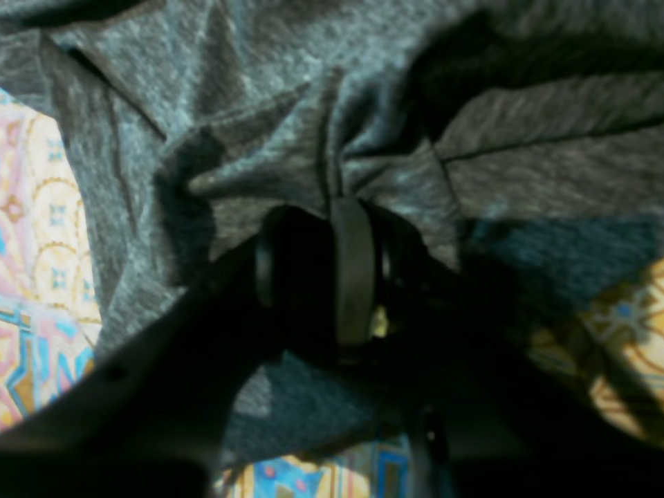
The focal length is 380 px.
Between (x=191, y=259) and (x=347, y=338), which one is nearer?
(x=347, y=338)

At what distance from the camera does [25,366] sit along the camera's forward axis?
192mm

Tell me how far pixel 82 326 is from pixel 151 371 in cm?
14.1

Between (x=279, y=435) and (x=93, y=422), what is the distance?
87 mm

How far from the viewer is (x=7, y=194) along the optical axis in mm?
173

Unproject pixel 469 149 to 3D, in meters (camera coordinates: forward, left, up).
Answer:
(0.098, -0.035, 0.026)

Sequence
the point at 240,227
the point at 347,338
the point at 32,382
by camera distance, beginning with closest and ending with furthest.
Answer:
the point at 347,338 < the point at 240,227 < the point at 32,382

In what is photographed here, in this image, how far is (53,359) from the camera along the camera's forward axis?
0.598 ft

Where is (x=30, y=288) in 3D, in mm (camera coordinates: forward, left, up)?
(179, 147, -19)

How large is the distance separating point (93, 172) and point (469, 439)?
0.155 metres

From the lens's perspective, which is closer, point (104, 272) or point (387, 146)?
point (387, 146)

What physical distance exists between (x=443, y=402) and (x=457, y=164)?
62 mm

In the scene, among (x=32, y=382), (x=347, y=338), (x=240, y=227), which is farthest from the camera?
(x=32, y=382)

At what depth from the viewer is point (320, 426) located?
0.122 meters

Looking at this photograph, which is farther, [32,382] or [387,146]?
[32,382]

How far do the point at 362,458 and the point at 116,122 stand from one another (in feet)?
0.490

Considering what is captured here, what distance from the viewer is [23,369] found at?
0.633ft

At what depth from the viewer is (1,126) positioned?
0.167 meters

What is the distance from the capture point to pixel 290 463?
137 millimetres

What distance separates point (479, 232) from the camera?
103 mm

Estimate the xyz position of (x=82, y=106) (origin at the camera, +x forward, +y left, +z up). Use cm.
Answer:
(14.0, 9.4, 5.4)

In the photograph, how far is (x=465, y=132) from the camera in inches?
3.84

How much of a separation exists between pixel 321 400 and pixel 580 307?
0.078m
